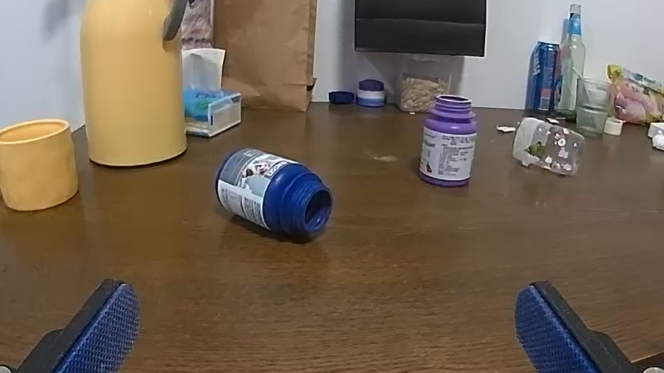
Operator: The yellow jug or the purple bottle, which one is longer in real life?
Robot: the yellow jug
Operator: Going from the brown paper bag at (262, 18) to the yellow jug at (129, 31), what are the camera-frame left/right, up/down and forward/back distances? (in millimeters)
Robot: left 106 mm, then down 120 mm, then back 365 mm
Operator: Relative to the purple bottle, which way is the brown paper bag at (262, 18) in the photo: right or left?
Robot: left
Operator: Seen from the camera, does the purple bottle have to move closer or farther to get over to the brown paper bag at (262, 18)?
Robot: farther
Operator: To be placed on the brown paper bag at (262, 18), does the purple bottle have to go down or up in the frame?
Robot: up
